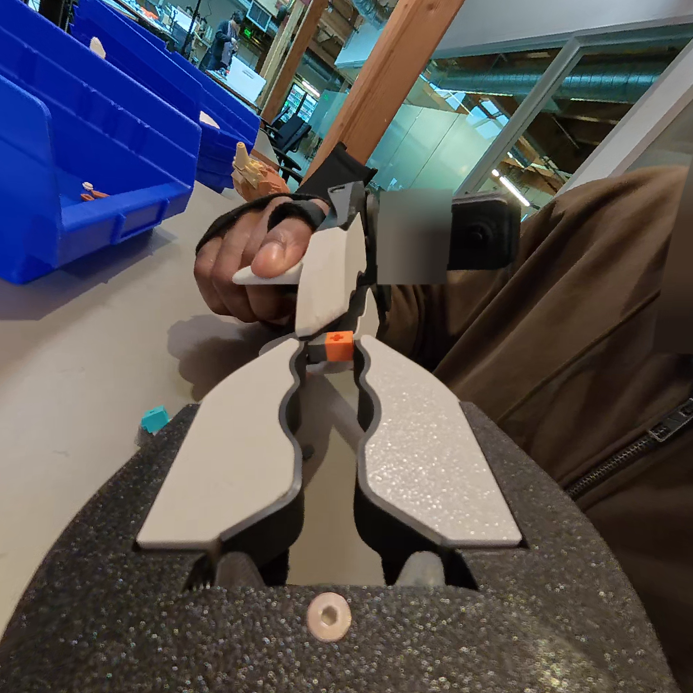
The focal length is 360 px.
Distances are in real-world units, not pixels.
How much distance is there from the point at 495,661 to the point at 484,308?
384mm

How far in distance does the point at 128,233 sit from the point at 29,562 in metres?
0.223

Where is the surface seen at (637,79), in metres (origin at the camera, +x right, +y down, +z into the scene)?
(1.937, -1.775, 2.647)

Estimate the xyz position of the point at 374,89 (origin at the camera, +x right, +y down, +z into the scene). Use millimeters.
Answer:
(102, -1008, 1516)

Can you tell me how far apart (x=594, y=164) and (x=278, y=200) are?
8.249 ft

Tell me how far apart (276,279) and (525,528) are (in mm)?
129

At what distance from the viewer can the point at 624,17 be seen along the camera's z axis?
2.336 metres

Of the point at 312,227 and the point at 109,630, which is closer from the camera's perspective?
the point at 109,630

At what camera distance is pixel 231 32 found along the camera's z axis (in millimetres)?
5008

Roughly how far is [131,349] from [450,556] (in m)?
0.222

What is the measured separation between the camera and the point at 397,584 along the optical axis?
5.5 cm

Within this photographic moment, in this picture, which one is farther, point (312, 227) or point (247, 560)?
point (312, 227)

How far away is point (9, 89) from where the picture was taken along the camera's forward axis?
15.3cm

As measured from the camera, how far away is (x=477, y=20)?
11.844ft

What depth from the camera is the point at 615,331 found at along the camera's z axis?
0.270 meters

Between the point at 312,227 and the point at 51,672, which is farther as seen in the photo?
the point at 312,227

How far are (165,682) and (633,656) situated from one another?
61 millimetres

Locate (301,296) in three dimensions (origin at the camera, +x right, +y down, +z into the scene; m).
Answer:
(-0.018, -0.019, 0.140)

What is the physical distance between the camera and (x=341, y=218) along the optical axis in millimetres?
167

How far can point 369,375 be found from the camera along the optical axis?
0.345ft

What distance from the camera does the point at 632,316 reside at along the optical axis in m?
0.265
